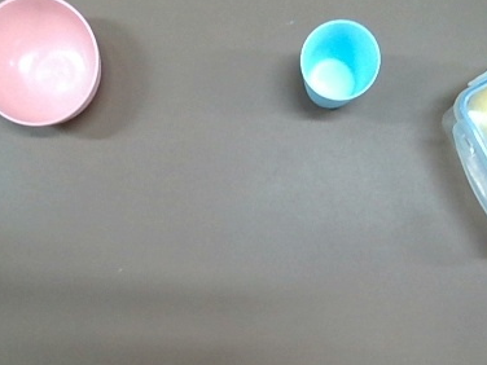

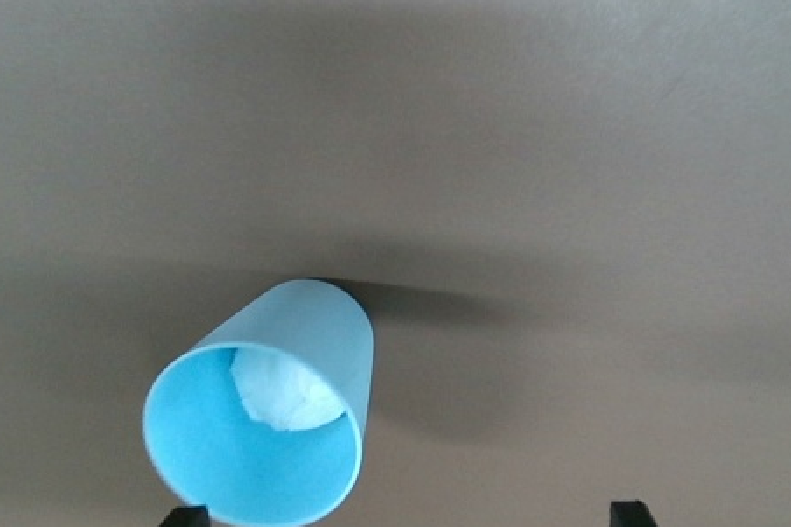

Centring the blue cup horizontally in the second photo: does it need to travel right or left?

Right.

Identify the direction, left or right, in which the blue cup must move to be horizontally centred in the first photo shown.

Left.

